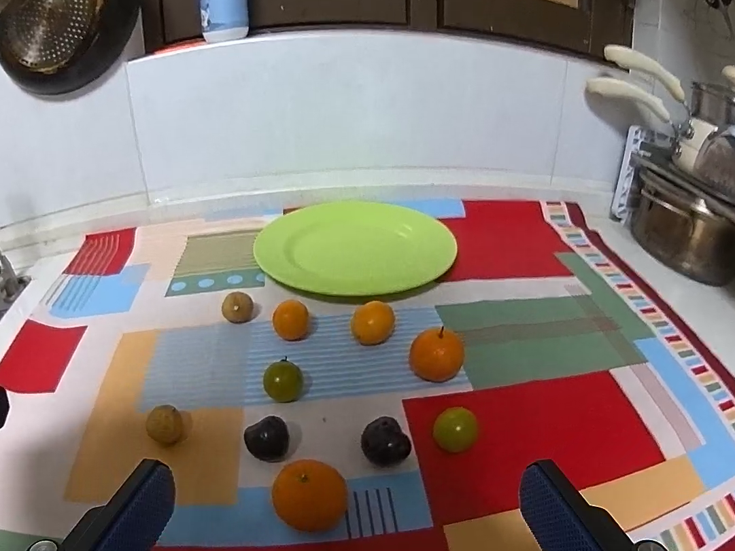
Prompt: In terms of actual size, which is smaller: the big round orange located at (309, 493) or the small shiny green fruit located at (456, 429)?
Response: the small shiny green fruit

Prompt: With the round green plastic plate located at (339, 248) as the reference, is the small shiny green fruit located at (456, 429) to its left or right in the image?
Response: right

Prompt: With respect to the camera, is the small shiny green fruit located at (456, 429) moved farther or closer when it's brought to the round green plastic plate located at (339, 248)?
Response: farther

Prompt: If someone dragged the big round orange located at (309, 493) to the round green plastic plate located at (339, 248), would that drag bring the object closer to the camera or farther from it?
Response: farther

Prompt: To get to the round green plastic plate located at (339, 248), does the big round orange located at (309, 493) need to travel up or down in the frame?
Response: up

